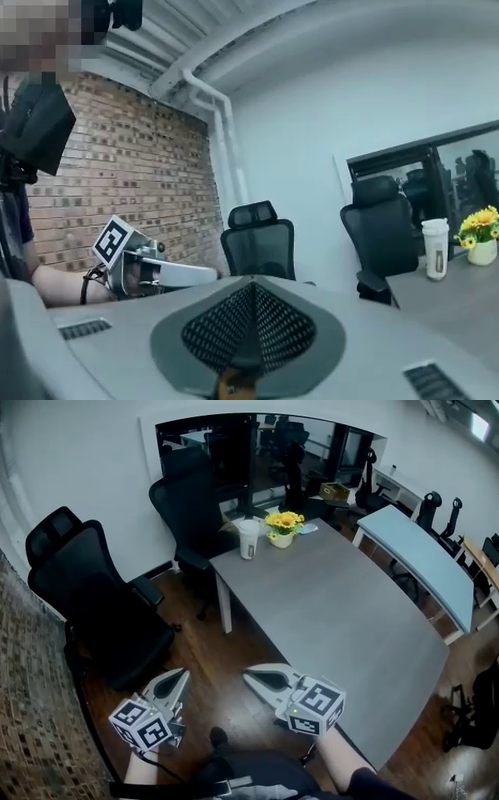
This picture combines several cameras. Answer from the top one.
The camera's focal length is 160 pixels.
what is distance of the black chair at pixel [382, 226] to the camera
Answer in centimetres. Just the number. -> 84.9
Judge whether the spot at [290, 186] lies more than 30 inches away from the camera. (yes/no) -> yes
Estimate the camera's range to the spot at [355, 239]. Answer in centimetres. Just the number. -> 89.3
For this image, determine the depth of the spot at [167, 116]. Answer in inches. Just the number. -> 55.1
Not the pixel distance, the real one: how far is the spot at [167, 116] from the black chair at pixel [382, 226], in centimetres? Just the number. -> 205.3
